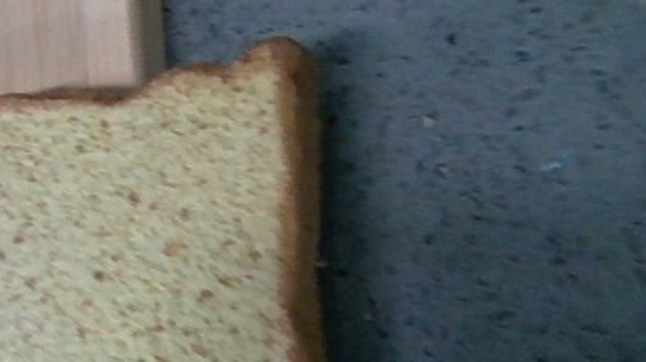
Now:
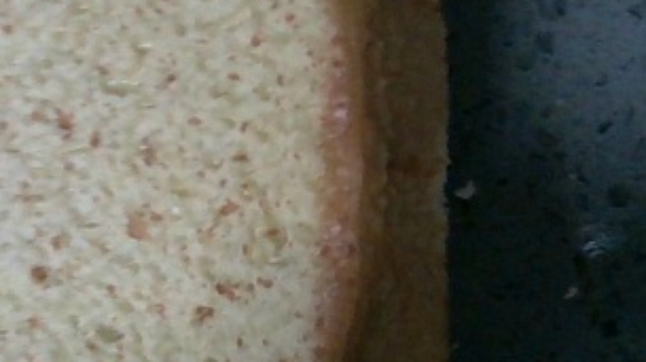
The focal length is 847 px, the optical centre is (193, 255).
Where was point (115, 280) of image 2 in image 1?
[150, 277]
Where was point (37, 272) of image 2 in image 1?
[97, 274]
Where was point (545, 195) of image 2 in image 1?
[359, 268]
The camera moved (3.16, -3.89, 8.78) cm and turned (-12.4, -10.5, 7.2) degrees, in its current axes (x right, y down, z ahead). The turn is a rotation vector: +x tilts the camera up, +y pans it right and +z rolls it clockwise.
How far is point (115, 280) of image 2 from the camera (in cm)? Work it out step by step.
Same point in image 1: (150, 277)
Lens distortion: small
With the camera's turn undone = (150, 277) rotated by (12.4, 10.5, -7.2) degrees = (298, 87)
Parallax in y = 87 - 280 = -193 px
Pixels from centre = 87 - 255 = -168 px
Depth = (focal length * move down - pixels from centre * move ahead) / parallax = (847 * (-3.89) - (-168) * 8.78) / (-193) = (-3294.83 - (-1475.04)) / (-193) = -1819.79 / (-193) = 9.4 cm
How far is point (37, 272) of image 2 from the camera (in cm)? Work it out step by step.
Same point in image 1: (97, 274)
Lens distortion: small
With the camera's turn undone = (97, 274) rotated by (12.4, 10.5, -7.2) degrees = (244, 91)
Parallax in x = 244 - 37 = 207 px
Pixels from centre = 244 - 193 = 51 px
Depth = (focal length * move right - pixels from centre * move ahead) / parallax = (847 * 3.16 - 51 * 8.78) / 207 = (2676.52 - 447.78) / 207 = 2228.74 / 207 = 10.8 cm
